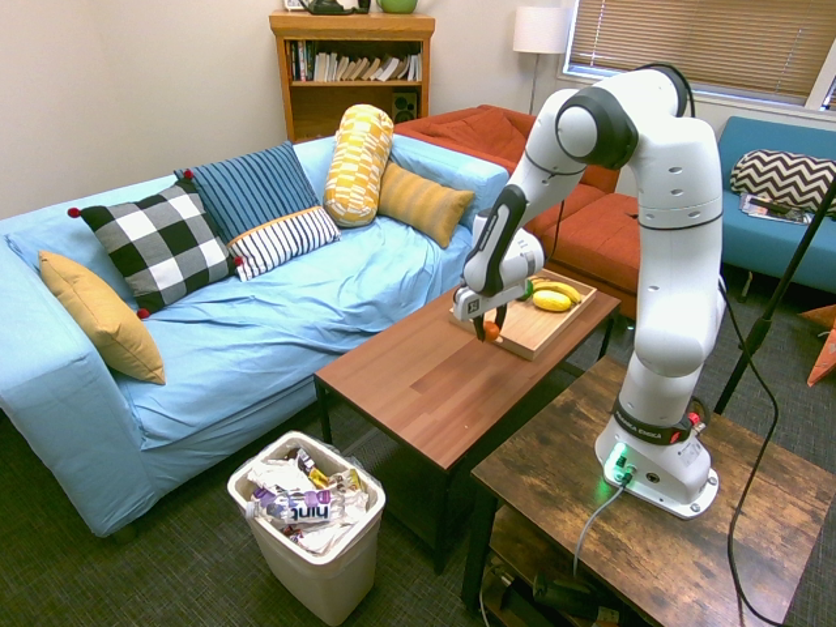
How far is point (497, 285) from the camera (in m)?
1.017
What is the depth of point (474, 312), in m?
1.216
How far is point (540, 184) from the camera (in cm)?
89.9
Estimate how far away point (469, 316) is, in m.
1.213
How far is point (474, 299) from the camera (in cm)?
119.5
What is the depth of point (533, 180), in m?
0.903
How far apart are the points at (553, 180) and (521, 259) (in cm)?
19.3
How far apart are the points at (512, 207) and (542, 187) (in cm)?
6.2
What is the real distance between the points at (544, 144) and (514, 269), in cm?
25.2
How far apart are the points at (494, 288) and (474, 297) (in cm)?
16.9
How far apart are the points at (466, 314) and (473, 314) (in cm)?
2.0
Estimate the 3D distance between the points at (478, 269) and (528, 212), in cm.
16.5
